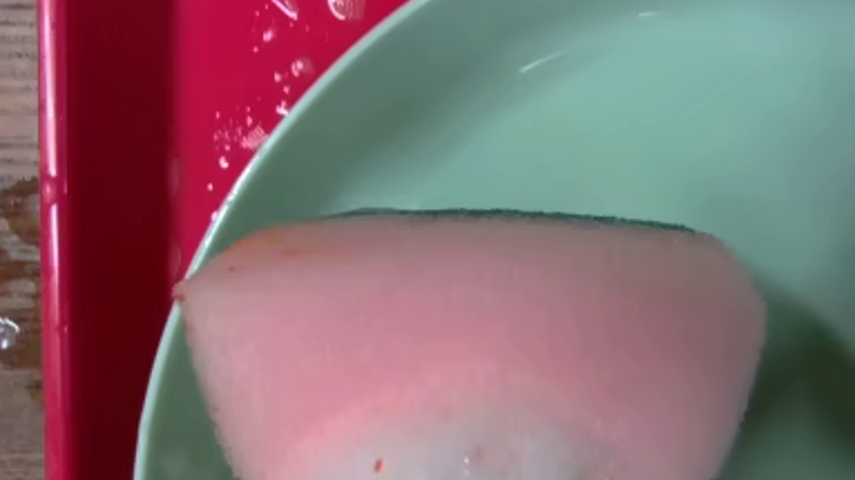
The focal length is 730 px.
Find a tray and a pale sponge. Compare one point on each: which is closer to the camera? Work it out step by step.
Tray: at (206, 5), depth ~ 12.0 cm
Pale sponge: at (478, 369), depth ~ 7.3 cm
Compare the depths: 7.3 < 12.0
Closer to the camera: pale sponge
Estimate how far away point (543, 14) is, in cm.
10.1
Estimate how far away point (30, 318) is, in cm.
12.7
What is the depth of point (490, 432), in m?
0.071
